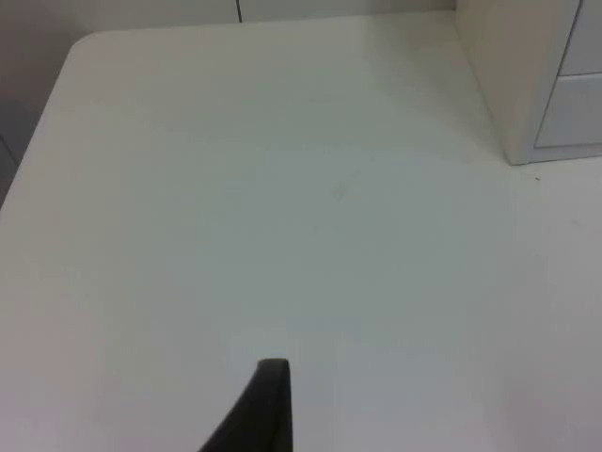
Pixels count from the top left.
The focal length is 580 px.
- which is deeper point column 71, row 117 or point column 150, row 280
= point column 71, row 117
- Is it the case that point column 303, row 25 lies farther from the camera than point column 83, row 154?
= Yes.
- How far away from the viewer does point column 362, row 358 sit? Report lengths in centimeters. Number only.
= 42.6
- Point column 36, row 235 is how far from the camera? Report lengths in centimeters. Number only.
= 52.1
